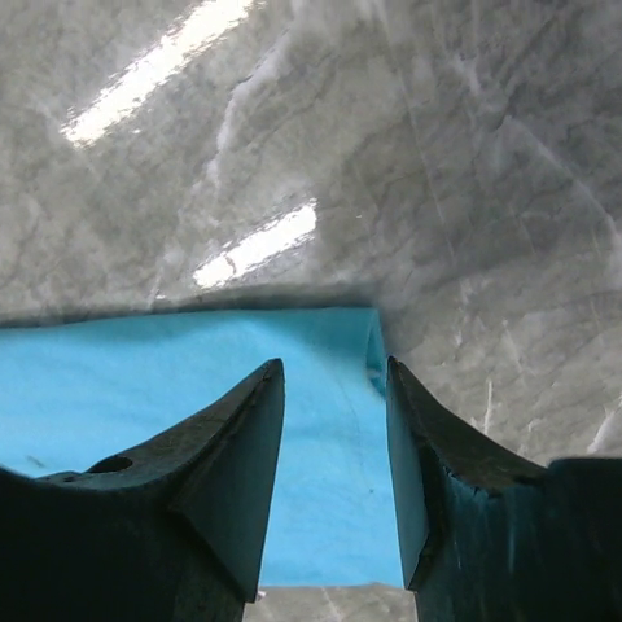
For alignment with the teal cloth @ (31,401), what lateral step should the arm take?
13.3 cm left.
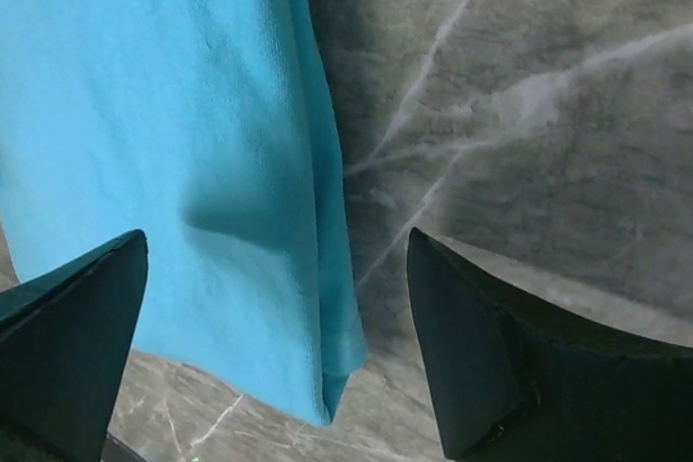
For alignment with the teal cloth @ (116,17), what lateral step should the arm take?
4.4 cm left.
